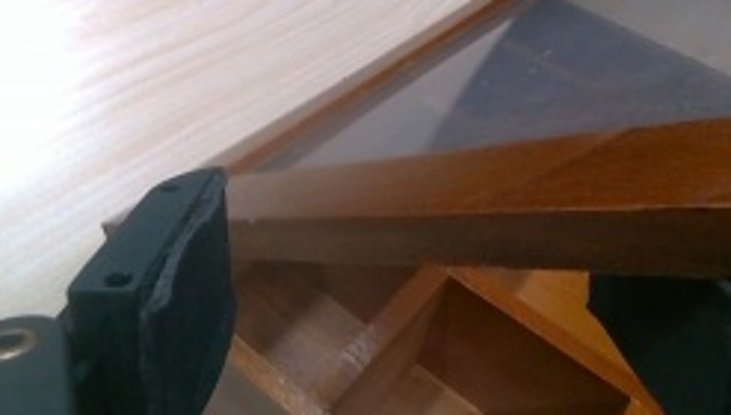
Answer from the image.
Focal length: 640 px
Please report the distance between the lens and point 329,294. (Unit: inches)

9 inches

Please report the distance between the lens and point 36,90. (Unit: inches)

11 inches

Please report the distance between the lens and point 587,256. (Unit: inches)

3 inches

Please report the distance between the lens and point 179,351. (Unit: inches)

3 inches

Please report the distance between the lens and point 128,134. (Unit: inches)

11 inches

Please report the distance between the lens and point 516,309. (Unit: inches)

7 inches

